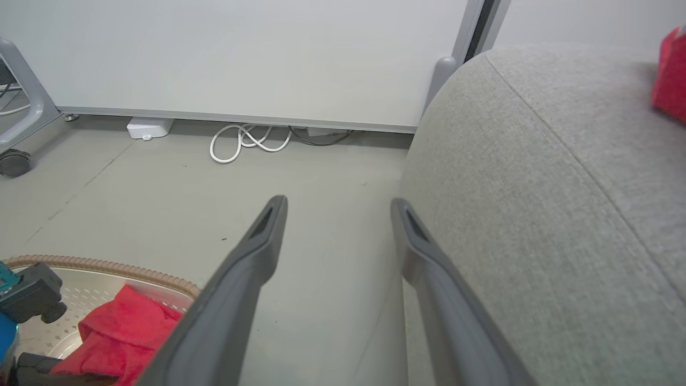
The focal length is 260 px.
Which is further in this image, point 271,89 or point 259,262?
point 271,89

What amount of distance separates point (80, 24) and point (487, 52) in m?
0.75

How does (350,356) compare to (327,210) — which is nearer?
(350,356)

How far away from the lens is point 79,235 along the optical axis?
0.47m

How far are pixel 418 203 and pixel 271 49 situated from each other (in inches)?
17.68

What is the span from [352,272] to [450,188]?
11.19 inches

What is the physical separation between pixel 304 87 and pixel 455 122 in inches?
16.75

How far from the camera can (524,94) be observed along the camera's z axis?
182 millimetres

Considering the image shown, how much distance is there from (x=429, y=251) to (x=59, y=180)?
0.82 meters

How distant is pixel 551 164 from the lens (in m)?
0.14

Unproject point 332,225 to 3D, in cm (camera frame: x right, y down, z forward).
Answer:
(-1.5, 6.8, 51.4)

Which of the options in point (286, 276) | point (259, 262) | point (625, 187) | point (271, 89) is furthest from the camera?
point (271, 89)

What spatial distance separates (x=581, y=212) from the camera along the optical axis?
0.11 m

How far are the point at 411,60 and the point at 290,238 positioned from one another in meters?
0.43

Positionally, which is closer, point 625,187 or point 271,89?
point 625,187

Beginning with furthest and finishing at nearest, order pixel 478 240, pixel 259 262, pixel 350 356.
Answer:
pixel 350 356, pixel 478 240, pixel 259 262

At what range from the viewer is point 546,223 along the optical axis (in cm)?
12.2

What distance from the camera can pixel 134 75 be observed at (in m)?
0.57

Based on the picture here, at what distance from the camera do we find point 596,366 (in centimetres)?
8.4

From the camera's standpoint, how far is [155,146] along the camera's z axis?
66.3 centimetres

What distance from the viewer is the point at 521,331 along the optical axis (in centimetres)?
11.4

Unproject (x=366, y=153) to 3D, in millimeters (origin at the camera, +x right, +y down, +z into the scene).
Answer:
(68, -100, 685)

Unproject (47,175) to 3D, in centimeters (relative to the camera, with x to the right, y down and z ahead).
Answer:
(-67.4, -3.7, 57.0)
